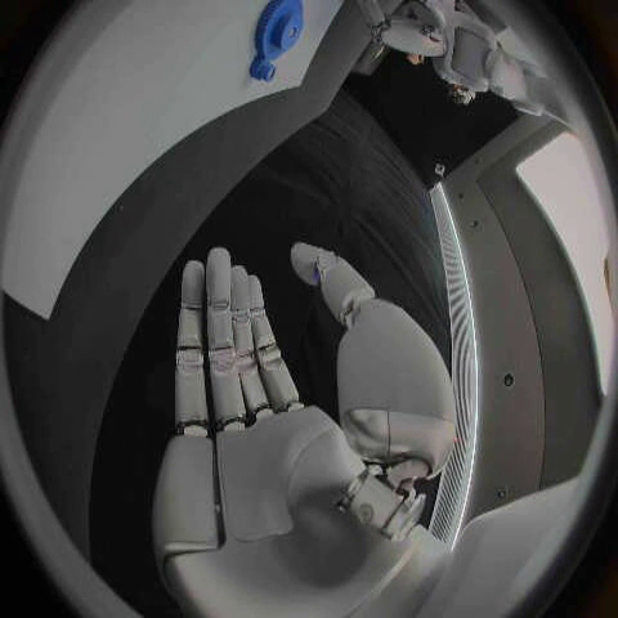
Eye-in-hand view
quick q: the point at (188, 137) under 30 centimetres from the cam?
Yes.

